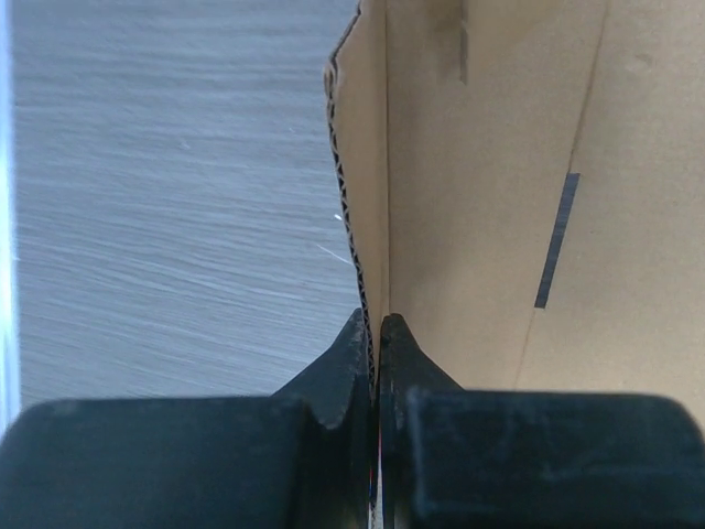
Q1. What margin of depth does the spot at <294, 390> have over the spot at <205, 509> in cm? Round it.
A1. approx. 6 cm

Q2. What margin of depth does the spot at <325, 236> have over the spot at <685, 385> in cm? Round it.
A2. approx. 6 cm

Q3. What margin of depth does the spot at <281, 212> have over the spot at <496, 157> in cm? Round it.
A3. approx. 6 cm

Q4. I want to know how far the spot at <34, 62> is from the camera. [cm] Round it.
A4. approx. 32 cm

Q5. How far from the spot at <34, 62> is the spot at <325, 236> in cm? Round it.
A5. approx. 23 cm

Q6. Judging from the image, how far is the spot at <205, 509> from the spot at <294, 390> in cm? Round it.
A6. approx. 6 cm

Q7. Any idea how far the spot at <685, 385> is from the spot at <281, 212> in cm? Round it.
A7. approx. 22 cm

